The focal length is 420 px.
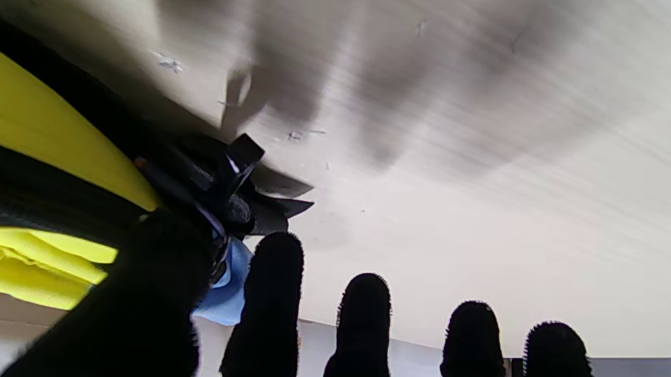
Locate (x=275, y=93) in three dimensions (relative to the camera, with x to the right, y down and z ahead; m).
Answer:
(-0.020, -0.032, 0.149)

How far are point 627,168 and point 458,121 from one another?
2.59 inches

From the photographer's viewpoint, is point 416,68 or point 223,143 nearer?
point 416,68

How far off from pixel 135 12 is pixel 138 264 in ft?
0.28

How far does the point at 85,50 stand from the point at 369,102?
0.318 ft

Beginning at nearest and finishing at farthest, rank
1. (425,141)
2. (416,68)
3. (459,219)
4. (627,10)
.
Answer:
(627,10) → (416,68) → (425,141) → (459,219)

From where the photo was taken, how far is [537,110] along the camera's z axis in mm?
130

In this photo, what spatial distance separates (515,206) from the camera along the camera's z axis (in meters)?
0.19

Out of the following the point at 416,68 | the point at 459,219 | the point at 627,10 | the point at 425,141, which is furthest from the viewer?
the point at 459,219

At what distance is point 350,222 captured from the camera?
24.2 cm

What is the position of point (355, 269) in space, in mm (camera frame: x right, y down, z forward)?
(16, 65, 331)

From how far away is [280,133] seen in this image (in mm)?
171

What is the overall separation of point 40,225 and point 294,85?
84 millimetres

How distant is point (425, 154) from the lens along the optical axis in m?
0.16

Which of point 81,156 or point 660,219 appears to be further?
point 660,219

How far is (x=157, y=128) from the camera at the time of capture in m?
0.18

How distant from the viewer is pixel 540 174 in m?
0.16

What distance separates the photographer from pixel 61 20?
0.447 ft

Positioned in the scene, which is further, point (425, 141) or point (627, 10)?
point (425, 141)

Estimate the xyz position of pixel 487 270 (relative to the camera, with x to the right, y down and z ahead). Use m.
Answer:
(0.103, 0.056, 0.275)

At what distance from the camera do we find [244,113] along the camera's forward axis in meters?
0.16

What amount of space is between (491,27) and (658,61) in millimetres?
44
